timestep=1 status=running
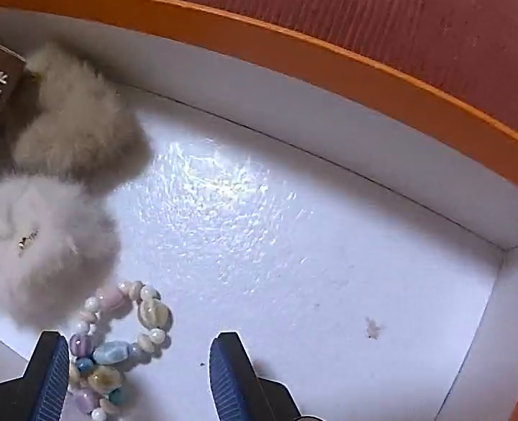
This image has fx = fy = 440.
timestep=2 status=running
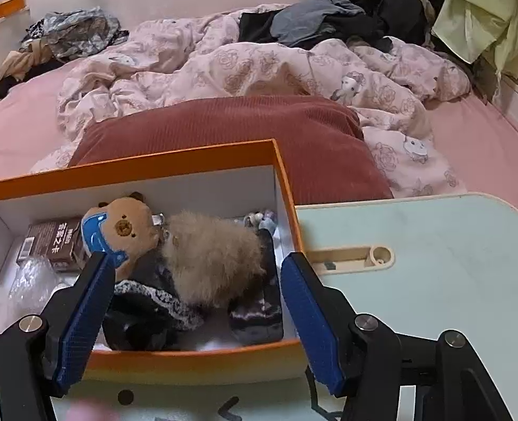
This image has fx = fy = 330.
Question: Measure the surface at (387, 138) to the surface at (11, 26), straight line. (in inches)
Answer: 60.5 inches

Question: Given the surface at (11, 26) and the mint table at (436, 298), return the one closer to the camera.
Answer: The mint table at (436, 298)

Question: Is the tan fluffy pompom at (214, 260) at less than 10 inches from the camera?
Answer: Yes

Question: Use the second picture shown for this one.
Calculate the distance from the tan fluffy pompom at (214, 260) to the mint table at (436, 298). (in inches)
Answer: 6.0 inches

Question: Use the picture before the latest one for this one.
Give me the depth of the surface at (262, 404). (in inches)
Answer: 3.3 inches

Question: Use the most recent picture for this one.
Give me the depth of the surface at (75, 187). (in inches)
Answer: 8.1 inches

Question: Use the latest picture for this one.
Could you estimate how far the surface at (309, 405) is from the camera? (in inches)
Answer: 6.0 inches

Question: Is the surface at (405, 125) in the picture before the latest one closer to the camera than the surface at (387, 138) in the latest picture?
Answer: Yes

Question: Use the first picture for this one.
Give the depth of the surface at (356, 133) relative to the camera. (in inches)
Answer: 5.5 inches

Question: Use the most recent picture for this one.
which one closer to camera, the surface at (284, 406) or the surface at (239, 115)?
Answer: The surface at (284, 406)

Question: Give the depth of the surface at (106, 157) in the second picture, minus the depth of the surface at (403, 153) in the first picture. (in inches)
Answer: 5.6 inches

